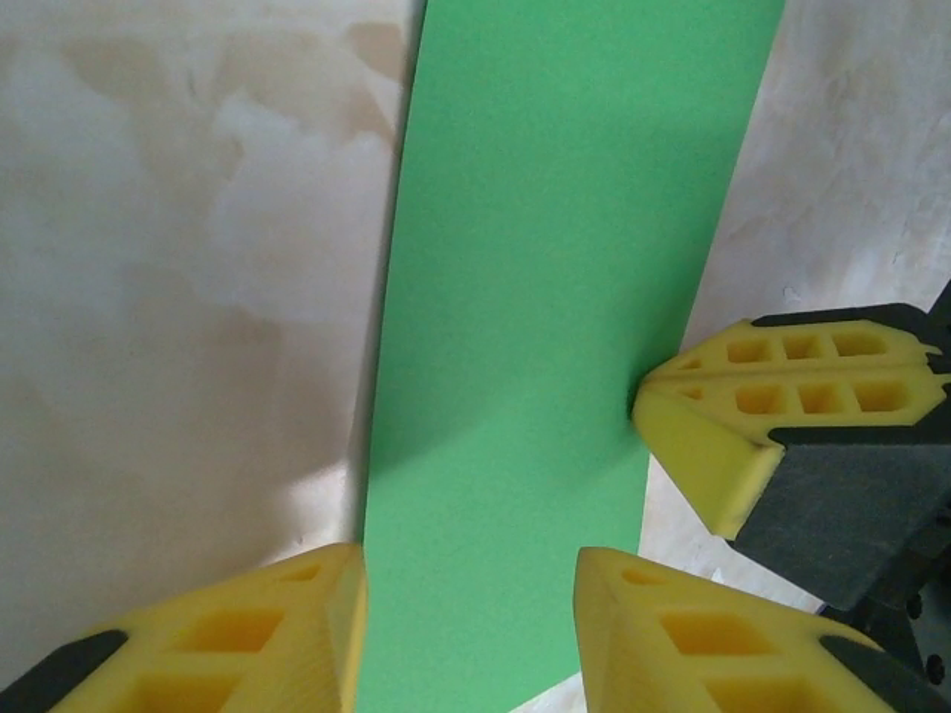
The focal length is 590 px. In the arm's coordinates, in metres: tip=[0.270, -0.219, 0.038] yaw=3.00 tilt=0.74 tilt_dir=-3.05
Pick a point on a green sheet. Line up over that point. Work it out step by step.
Green sheet: pixel (575, 132)
Spot straight below the gripper: (386, 513)
Gap right in the image ≈ 0.047 m
Gap up in the image ≈ 0.070 m
Image right, in the arm's axes = (cos(yaw), sin(yaw)) = (cos(3.00), sin(3.00)) = (-0.990, 0.141)
Image up, in the arm's axes = (-sin(yaw), cos(yaw)) = (-0.141, -0.990)
Move = gap right × image right + gap up × image up = 0.047 × (-0.990, 0.141) + 0.070 × (-0.141, -0.990) = (-0.056, -0.063) m
New position = tip + move = (0.270, -0.219) + (-0.056, -0.063) = (0.214, -0.282) m
Distance to move = √((-0.056)² + (-0.063)²) = 0.084 m
Already lined up (within 0.02 m)? 0.084 ≥ 0.02, so no
